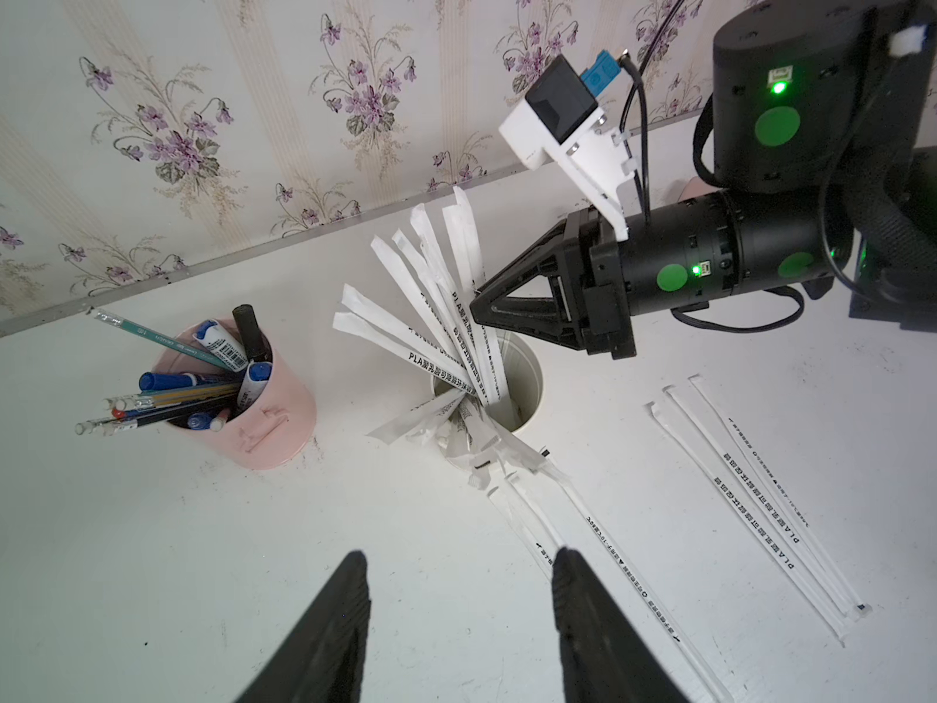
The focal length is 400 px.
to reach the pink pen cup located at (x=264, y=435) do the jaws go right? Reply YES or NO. NO
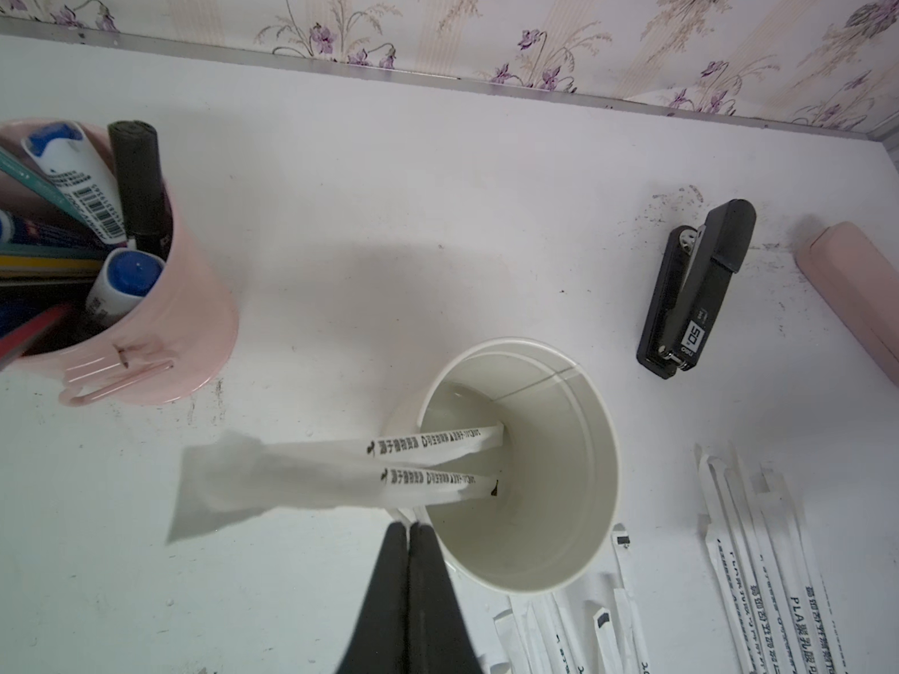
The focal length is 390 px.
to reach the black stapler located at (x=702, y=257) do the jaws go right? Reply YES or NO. YES
